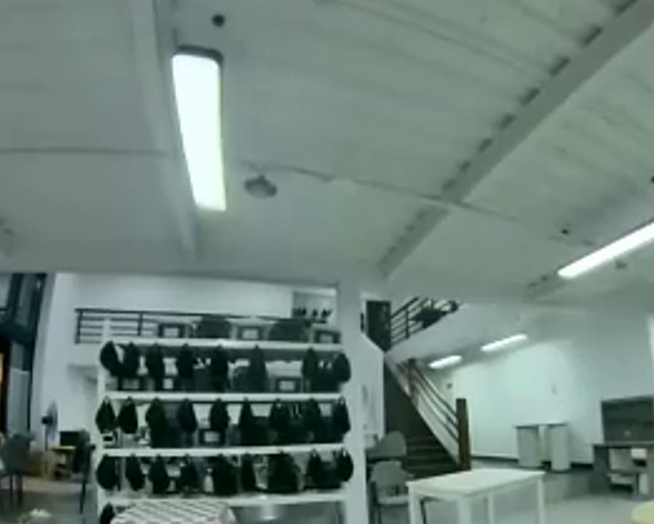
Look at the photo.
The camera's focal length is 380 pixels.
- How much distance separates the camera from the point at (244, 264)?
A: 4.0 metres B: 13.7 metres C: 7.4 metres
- A
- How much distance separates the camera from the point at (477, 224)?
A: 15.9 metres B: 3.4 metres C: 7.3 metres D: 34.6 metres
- B
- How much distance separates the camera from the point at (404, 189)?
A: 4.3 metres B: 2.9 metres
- B
